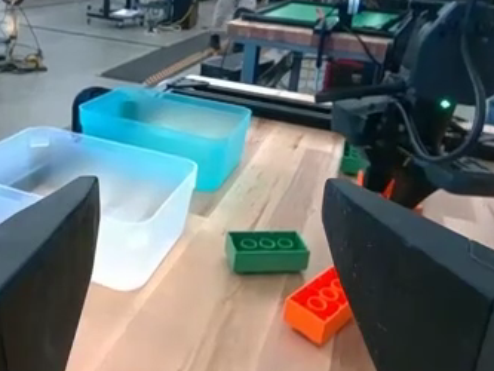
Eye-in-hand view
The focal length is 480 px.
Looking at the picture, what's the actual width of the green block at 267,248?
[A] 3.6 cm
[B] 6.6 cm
[A]
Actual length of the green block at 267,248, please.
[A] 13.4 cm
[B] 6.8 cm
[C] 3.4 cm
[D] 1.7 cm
[B]
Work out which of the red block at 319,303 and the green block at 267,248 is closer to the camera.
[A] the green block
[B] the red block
[B]
